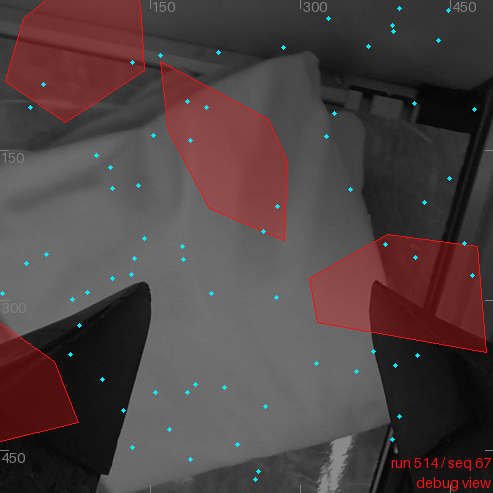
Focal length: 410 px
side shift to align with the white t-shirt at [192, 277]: left 1.7 in
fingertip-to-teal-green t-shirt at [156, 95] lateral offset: left 2.9 in
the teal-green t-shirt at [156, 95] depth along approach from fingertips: 6.5 in
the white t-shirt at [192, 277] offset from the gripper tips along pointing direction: 2.3 in
